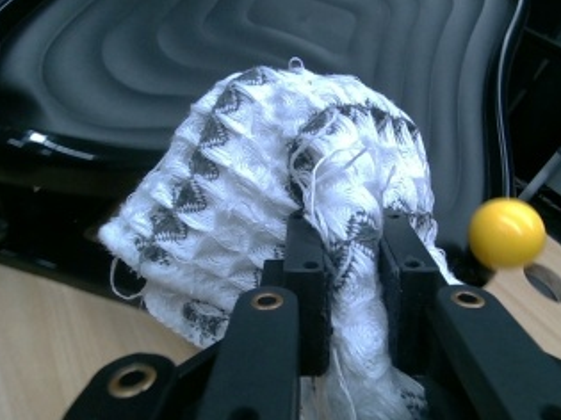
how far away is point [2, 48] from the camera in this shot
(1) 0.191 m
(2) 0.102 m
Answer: 1
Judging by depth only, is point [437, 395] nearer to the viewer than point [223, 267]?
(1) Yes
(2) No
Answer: 1
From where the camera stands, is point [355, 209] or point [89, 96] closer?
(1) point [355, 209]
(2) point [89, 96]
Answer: 1
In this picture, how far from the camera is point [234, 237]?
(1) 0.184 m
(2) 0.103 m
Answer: 2
